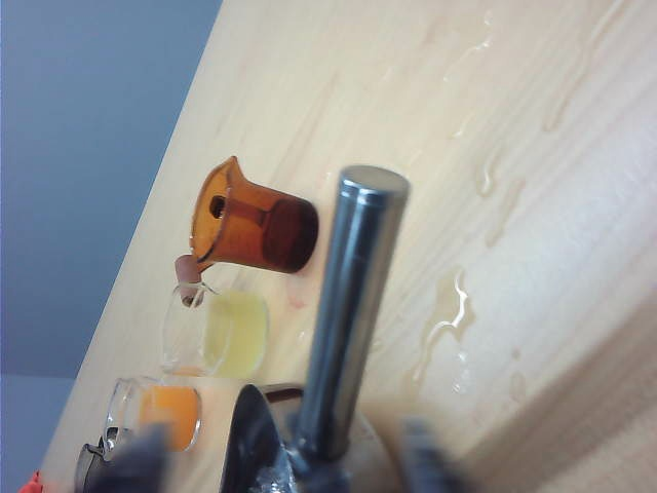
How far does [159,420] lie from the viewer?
0.364 meters

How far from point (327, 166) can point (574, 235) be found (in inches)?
6.68

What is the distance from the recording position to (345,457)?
166 mm

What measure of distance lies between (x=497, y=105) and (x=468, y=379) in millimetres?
110

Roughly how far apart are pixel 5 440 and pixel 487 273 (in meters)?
2.523

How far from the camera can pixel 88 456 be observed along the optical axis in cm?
43.3

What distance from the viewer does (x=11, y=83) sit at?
137.8cm

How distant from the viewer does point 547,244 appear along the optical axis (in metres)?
0.161

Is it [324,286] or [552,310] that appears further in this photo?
[552,310]

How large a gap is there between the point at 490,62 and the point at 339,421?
157 mm

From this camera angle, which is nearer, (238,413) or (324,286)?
(324,286)

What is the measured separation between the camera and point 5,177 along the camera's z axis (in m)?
1.565

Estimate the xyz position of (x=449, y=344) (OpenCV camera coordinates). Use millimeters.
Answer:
(46, 40, 187)

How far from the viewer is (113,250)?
1.922 m

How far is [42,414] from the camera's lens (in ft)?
7.226

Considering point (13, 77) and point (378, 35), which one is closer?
point (378, 35)

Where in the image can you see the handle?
(349, 309)

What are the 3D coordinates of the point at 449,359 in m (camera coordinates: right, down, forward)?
(0.045, 0.045, 0.185)
